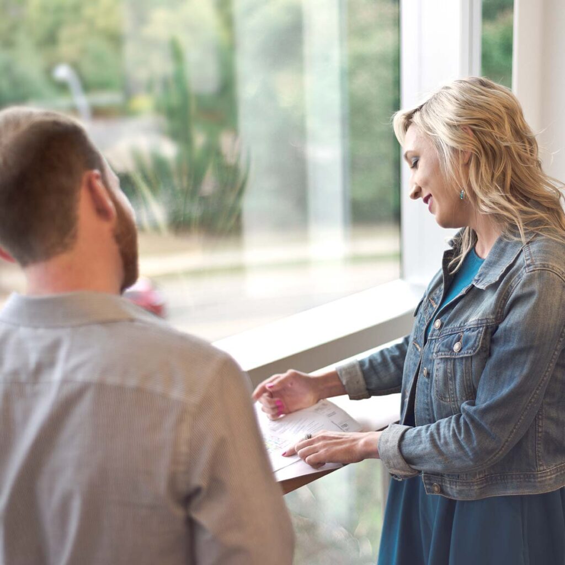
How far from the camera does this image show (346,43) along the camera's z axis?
2484mm

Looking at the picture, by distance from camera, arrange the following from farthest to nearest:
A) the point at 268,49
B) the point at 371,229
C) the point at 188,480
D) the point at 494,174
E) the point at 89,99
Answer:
the point at 371,229 > the point at 268,49 > the point at 89,99 > the point at 494,174 > the point at 188,480

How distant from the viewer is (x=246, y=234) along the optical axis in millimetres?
2232

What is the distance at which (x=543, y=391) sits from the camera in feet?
4.42

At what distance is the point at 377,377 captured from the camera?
5.90 feet

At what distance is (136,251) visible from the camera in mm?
908

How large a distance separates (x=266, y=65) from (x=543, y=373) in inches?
53.4

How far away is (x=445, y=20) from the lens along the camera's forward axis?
2.37m

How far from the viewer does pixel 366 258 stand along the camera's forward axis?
8.73 feet

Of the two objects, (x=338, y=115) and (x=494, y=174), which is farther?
(x=338, y=115)

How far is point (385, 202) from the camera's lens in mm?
2699

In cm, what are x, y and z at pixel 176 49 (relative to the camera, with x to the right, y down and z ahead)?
(-29, -65, 193)

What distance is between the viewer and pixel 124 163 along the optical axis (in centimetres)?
186

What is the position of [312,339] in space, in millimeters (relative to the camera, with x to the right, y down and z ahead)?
(95, 183, 2227)

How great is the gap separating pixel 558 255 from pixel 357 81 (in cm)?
138

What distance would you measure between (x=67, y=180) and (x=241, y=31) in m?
1.45

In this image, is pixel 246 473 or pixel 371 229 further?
pixel 371 229

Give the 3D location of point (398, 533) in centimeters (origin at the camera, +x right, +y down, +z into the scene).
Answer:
(29, 63, 174)

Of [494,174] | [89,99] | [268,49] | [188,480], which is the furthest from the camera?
[268,49]

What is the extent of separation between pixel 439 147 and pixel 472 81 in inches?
6.7

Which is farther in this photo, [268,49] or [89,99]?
[268,49]

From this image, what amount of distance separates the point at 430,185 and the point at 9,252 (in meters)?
0.99

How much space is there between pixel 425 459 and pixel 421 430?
0.06 metres
